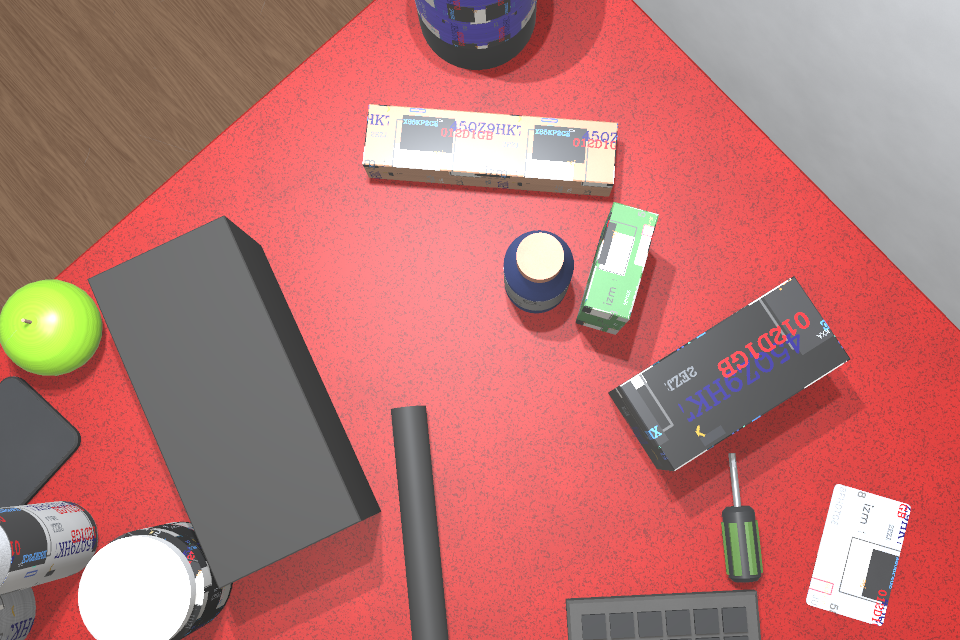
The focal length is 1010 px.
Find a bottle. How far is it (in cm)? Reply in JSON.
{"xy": [537, 271], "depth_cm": 63.5}
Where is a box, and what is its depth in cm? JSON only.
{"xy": [617, 268], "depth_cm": 64.4}
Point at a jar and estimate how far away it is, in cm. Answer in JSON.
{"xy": [150, 586], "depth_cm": 62.1}
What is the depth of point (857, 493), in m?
0.707
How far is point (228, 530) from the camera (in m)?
0.619
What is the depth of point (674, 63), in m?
0.751
